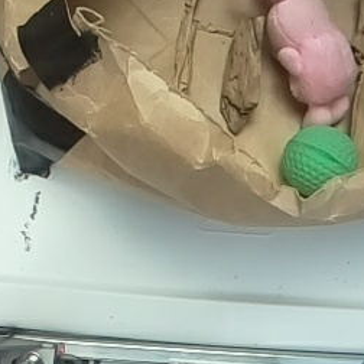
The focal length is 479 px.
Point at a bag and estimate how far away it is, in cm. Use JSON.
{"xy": [149, 109], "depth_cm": 16.4}
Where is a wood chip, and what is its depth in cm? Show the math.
Location: (242, 83)
Endpoints: (236, 135), (247, 18)
Apparent size = √((247 − 236)² + (135 − 18)²) = 118 px
Real size ≈ 6.5 cm
Depth = focal length × real size / apparent size = 479 × 6.5 / 118 = 26.4 cm
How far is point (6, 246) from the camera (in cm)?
28.1
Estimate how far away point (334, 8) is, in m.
0.287
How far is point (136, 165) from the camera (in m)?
0.181
